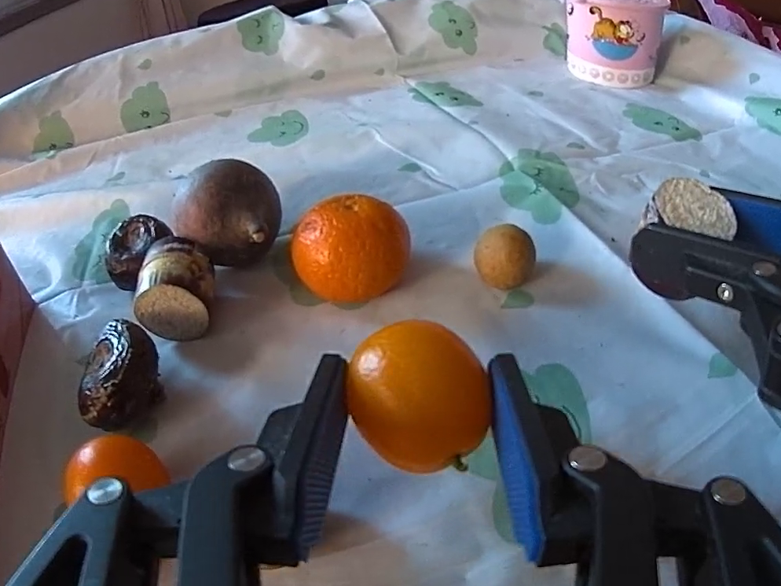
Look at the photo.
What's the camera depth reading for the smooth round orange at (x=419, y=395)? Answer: 0.103 m
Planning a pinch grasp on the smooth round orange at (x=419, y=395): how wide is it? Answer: 0.033 m
